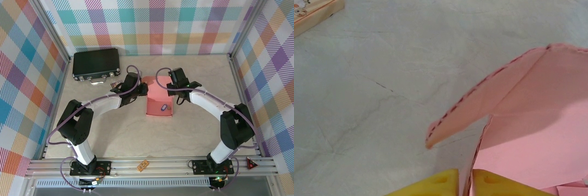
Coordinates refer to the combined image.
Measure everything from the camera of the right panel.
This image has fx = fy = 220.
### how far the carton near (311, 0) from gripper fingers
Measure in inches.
I estimate 7.9 in.

